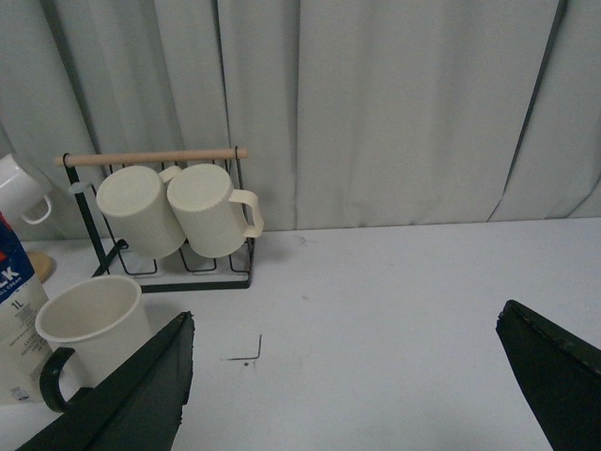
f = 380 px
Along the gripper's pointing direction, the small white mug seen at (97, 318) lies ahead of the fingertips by 23.6cm.
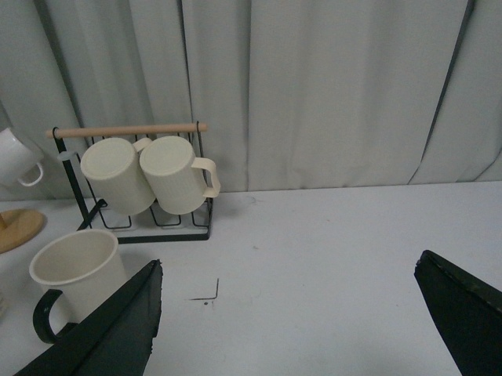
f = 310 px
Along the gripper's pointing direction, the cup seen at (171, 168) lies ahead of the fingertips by 30.2cm.
